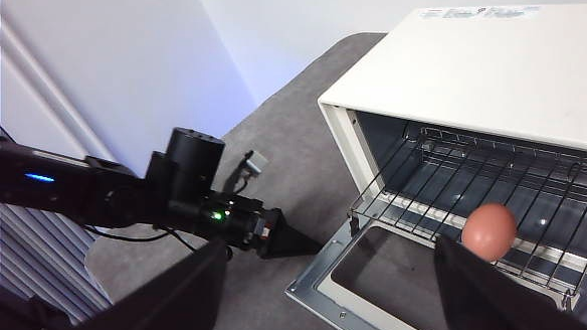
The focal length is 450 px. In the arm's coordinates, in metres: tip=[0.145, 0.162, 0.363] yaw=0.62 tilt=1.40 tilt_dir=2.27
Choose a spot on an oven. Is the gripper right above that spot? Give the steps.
Oven: pixel (523, 62)
Where the gripper would land: below the image
Offset right in the image ~ 0.135 m
Offset up in the image ~ 0.299 m
Image right, in the arm's axes = (cos(yaw), sin(yaw)) = (cos(0.62), sin(0.62)) = (0.814, 0.581)
Image up, in the arm's axes = (-sin(yaw), cos(yaw)) = (-0.581, 0.814)
Move = offset right * image right + offset up * image up = 0.135 * (0.814, 0.581) + 0.299 * (-0.581, 0.814) = (-0.064, 0.322) m
Goal = tip + move = (0.145, 0.162) + (-0.064, 0.322) = (0.081, 0.484) m
Distance to move = sqrt((-0.064)**2 + 0.322**2) = 0.328 m
Lined up (within 0.02 m)? 0.328 >= 0.02, so no
